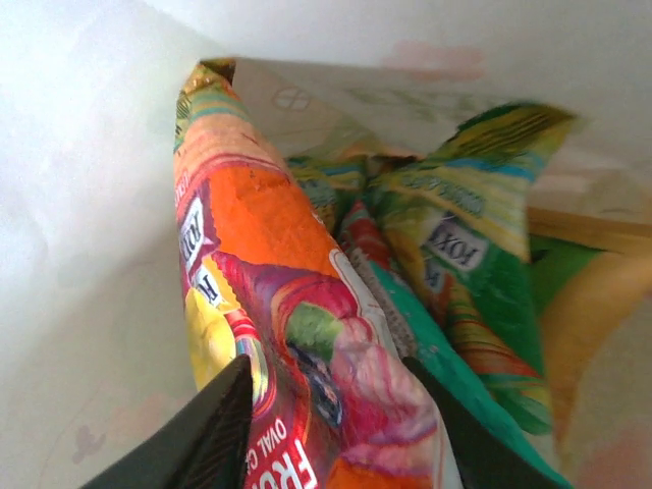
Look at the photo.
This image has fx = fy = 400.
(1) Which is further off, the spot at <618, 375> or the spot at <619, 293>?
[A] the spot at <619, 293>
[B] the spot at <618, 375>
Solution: B
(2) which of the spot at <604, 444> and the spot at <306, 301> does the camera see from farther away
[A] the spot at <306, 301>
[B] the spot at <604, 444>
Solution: B
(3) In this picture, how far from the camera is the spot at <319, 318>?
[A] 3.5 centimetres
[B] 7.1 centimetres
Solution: B
